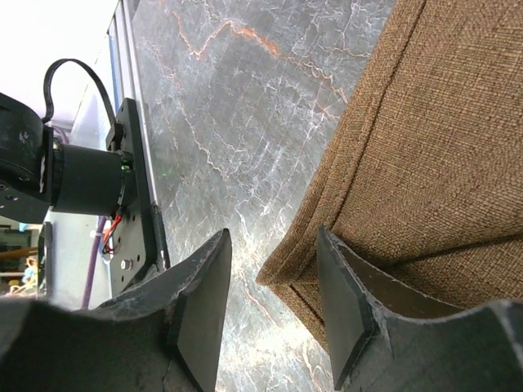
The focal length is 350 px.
To center on the plain brown soft-cloth napkin @ (468, 187), the arm must translate right.
The estimated depth of the plain brown soft-cloth napkin @ (468, 187) from the camera is 10.6 cm.
